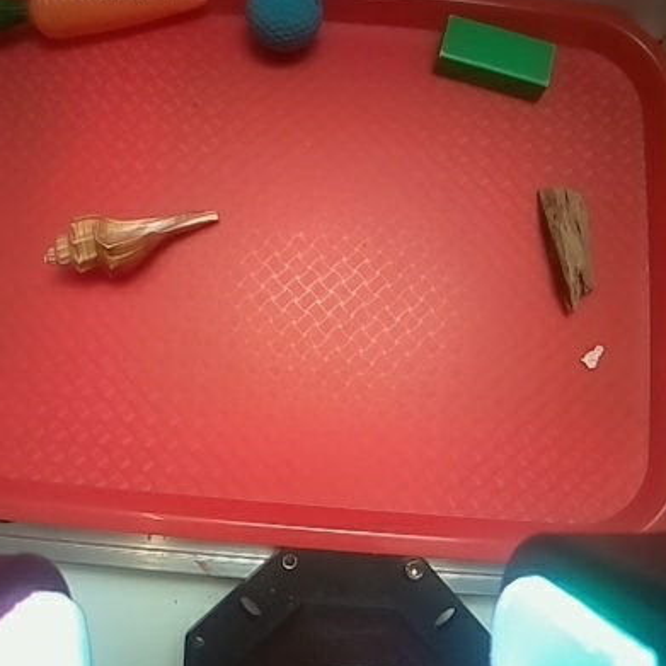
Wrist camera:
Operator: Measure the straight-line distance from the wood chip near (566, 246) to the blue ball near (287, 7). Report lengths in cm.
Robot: 18.7 cm
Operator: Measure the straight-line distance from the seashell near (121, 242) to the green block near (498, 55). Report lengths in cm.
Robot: 22.4 cm
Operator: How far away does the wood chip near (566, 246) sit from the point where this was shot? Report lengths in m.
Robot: 0.276 m
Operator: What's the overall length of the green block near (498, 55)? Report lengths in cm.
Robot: 6.1 cm
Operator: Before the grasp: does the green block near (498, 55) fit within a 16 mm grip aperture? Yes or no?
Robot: No
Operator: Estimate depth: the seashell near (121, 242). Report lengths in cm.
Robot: 27.9 cm
